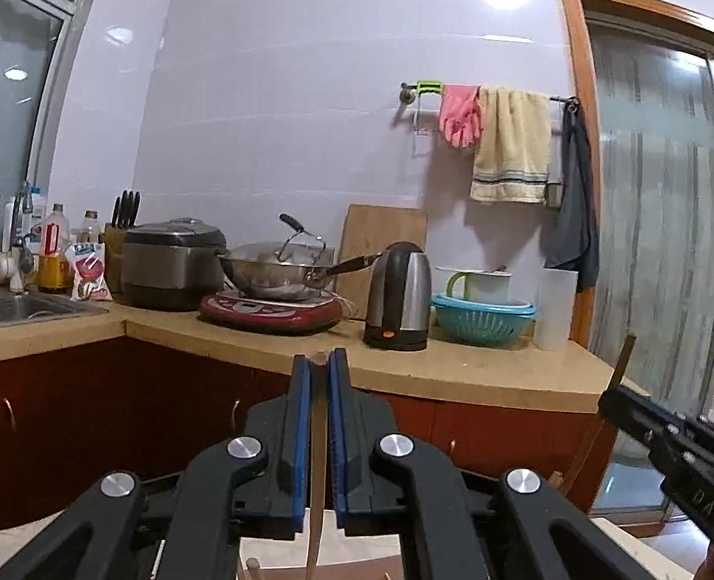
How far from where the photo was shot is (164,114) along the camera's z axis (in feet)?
4.75

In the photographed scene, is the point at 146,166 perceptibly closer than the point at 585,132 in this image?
No

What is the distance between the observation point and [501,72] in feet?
3.78

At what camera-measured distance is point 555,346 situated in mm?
983

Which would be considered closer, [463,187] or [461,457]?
[461,457]

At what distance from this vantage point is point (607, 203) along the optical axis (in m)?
1.34

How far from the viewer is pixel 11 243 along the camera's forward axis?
894mm

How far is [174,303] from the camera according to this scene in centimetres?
99.0

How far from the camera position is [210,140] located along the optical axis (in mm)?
1400

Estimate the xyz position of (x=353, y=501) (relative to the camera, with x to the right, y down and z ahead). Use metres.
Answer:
(0.000, 0.039, 0.068)

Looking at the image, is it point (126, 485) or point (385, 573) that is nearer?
point (126, 485)

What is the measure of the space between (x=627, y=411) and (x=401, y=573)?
0.803ft

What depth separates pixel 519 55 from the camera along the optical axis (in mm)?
1131

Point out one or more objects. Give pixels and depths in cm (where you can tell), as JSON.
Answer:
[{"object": "counter", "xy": [449, 382], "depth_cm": 68.6}, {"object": "pale wooden chopstick", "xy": [314, 542]}]

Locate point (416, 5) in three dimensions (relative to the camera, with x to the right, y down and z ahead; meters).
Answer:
(0.238, -1.006, 1.192)

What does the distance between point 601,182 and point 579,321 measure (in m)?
0.44

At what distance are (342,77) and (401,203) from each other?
49.4cm

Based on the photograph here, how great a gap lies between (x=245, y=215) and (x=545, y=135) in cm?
103.1
